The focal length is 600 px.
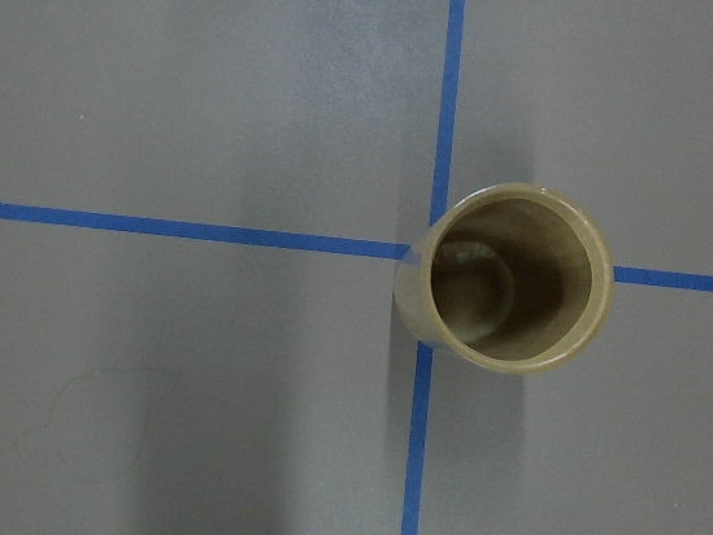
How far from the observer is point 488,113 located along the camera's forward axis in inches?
15.63

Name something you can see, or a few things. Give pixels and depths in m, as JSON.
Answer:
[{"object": "tan cylindrical cup", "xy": [509, 283], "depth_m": 0.377}]

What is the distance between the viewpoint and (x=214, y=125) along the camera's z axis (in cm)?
39.0

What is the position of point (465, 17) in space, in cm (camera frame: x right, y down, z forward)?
(7.3, -16.7, 40.3)

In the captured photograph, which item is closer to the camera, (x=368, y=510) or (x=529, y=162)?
(x=368, y=510)

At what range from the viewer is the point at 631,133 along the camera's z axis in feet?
1.308

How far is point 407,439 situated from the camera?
1.227 ft

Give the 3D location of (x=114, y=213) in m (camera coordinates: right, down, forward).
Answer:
(-0.155, -0.035, 0.382)

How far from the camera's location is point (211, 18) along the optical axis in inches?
15.60

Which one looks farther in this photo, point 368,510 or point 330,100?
point 330,100

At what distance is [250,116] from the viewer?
0.391 meters

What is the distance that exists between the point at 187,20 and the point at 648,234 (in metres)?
0.333

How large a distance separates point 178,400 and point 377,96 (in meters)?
0.233

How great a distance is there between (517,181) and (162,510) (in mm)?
305

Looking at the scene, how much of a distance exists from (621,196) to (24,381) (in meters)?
0.398

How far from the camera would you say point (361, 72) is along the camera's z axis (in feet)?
1.302

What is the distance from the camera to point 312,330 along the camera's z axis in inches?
14.92
